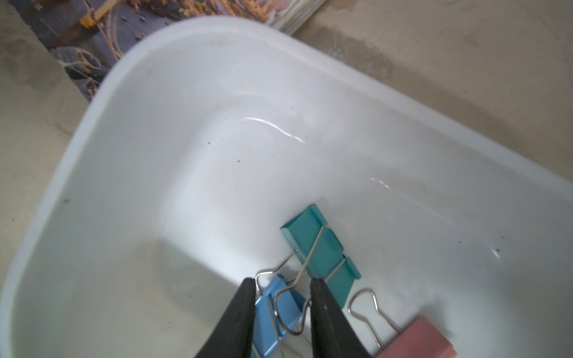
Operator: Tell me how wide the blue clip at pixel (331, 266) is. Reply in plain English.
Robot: 1.1 in wide.
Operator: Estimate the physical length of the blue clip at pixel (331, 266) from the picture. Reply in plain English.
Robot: around 2.3 in
